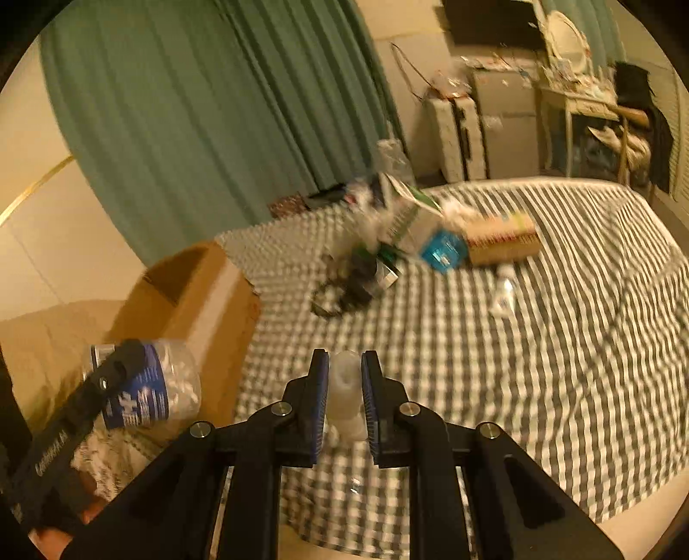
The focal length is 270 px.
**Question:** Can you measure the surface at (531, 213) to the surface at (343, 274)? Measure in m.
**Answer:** 0.336 meters

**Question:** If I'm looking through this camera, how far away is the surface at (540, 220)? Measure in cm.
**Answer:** 33.2 centimeters

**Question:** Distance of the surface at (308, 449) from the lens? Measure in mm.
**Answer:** 63 millimeters

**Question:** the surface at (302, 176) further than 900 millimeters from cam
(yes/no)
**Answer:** yes

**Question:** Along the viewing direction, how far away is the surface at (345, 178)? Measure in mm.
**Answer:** 2094 millimeters

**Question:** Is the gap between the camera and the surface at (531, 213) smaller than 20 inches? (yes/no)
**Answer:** yes

